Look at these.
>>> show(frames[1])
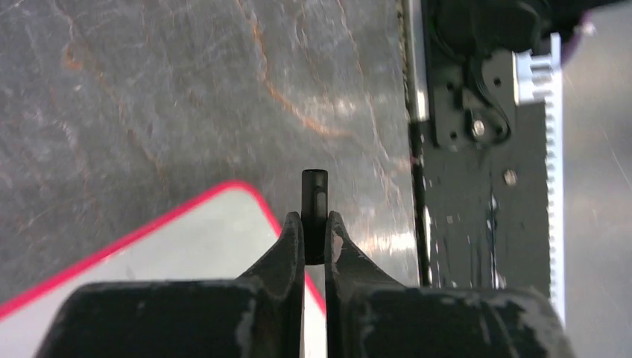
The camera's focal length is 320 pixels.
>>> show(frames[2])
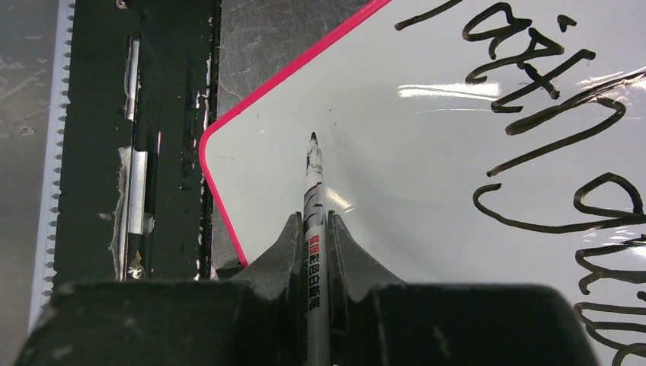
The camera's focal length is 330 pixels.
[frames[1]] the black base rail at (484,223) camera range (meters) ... 0.287
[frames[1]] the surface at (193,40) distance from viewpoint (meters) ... 0.257
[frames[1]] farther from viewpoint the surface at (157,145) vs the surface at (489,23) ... surface at (157,145)
